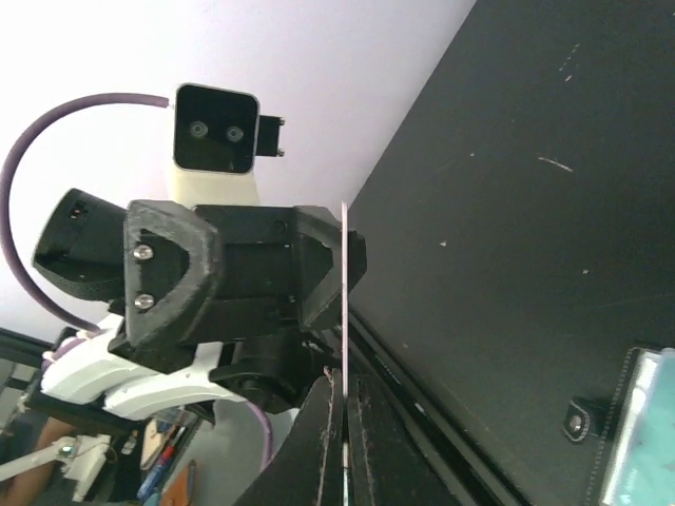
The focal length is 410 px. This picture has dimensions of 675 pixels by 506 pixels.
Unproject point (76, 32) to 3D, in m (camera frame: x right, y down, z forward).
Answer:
(-0.333, -0.289, 0.530)

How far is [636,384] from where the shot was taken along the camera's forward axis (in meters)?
0.24

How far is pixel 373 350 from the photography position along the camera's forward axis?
45.6 centimetres

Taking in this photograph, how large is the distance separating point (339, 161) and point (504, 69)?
0.30 meters

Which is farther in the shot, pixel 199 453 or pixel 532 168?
pixel 199 453

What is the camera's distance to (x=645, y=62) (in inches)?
13.21

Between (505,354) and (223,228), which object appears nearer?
(223,228)

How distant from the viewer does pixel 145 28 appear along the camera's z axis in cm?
55.4

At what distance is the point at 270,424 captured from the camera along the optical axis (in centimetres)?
53.0

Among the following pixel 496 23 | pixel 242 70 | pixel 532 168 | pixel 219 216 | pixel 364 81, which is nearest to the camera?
pixel 219 216

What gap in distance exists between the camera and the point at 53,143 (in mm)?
562

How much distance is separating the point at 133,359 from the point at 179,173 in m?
0.21

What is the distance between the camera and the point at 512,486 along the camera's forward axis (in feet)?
0.90

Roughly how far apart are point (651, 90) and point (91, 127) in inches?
25.13

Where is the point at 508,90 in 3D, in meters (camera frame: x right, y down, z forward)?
(0.200, -0.187, 0.466)

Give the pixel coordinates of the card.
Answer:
[345, 286]

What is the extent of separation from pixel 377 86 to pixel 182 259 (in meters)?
0.60

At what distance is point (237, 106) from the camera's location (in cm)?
20.9
